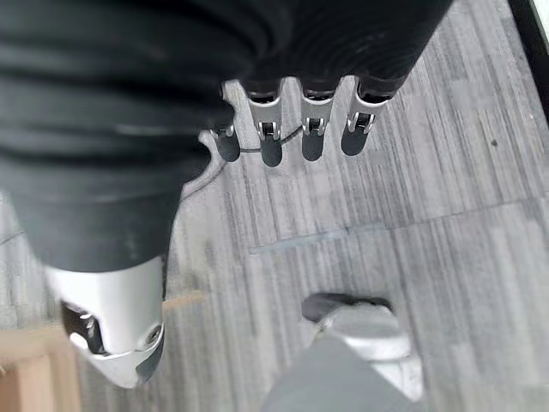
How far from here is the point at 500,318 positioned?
51.0 cm

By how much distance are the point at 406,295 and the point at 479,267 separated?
14.5 cm

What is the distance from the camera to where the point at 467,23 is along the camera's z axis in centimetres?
55.4

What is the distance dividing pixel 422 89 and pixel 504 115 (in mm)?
163

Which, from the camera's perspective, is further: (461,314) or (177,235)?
(177,235)

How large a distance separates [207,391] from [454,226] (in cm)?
63.0

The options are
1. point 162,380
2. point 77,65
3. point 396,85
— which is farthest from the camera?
point 162,380

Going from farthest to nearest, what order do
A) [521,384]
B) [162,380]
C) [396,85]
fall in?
1. [162,380]
2. [521,384]
3. [396,85]

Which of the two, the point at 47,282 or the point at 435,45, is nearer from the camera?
the point at 435,45

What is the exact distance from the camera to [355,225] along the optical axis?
1.859ft

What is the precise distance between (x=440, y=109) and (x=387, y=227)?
26.2 centimetres

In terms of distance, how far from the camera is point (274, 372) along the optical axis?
58.2cm

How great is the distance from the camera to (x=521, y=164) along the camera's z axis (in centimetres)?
51.9

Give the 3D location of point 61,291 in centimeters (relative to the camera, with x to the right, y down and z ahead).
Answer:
(-4.6, 1.7, 6.2)

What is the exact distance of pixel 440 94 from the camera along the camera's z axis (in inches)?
21.79

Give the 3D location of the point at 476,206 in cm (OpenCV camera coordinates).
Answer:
(41.9, -2.4, 52.8)

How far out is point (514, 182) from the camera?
519mm

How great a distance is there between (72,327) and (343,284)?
55.2cm

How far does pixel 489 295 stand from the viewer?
0.515m

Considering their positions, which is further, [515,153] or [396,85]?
[515,153]

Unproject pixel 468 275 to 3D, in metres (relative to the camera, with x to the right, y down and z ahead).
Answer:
(0.400, 0.111, 0.524)

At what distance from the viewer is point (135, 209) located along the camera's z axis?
0.169 ft

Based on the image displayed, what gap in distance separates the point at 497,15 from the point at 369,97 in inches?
27.80
